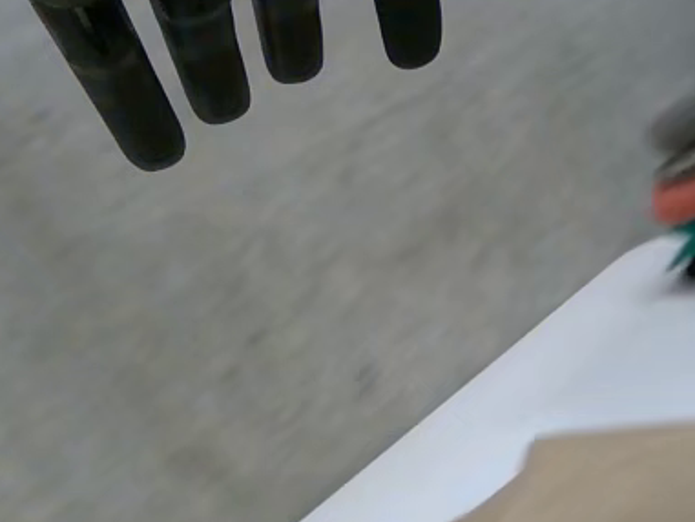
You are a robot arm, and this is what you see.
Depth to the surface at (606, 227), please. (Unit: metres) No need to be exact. The camera is separated from the surface at (606, 227) by 0.92 m.
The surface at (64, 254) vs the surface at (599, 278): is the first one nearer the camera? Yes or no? yes
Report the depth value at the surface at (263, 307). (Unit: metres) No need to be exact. The camera sees the surface at (263, 307) at a depth of 0.70 m.
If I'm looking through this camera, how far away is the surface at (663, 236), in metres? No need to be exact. The estimated depth of the surface at (663, 236) from the camera is 0.95 m.
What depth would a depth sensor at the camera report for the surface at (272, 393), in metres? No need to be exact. The surface at (272, 393) appears at a camera distance of 0.68 m.
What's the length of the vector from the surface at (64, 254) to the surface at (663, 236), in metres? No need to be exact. Measured in 3D, the distance from the surface at (64, 254) to the surface at (663, 236) is 0.75 m.
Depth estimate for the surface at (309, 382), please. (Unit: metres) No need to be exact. The image puts the surface at (309, 382) at a depth of 0.70 m.
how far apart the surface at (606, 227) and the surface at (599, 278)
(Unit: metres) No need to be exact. The surface at (599, 278) lies at a distance from the surface at (606, 227) of about 0.08 m.
